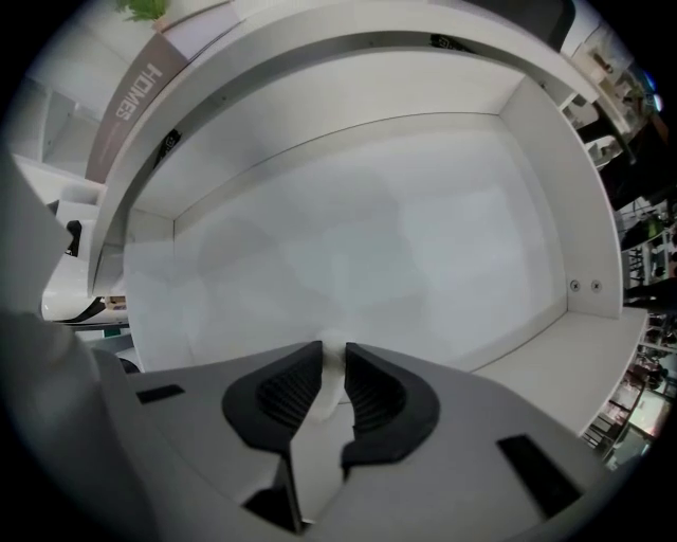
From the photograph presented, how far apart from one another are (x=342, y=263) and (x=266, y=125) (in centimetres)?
15.5

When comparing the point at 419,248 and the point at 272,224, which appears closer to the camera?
the point at 419,248

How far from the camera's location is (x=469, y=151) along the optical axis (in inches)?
4.68

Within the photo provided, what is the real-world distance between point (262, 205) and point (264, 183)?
0.03 m

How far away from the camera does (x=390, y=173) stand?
5.24 inches

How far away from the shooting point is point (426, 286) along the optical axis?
126mm

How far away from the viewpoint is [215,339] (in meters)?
0.17

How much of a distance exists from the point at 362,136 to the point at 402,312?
0.584 ft

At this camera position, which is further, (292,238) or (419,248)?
(292,238)

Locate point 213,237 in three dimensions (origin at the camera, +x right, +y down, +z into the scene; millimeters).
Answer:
(-155, -36, 167)

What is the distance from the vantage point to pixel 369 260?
0.14 m

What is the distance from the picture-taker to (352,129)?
140 millimetres

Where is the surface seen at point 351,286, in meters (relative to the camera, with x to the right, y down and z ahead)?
(0.012, 0.017, 0.137)

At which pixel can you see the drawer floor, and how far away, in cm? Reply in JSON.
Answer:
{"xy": [350, 234], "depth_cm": 13.8}

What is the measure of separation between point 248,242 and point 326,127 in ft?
0.49

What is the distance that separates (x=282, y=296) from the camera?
0.486 feet

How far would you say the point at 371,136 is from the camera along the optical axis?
0.448 feet
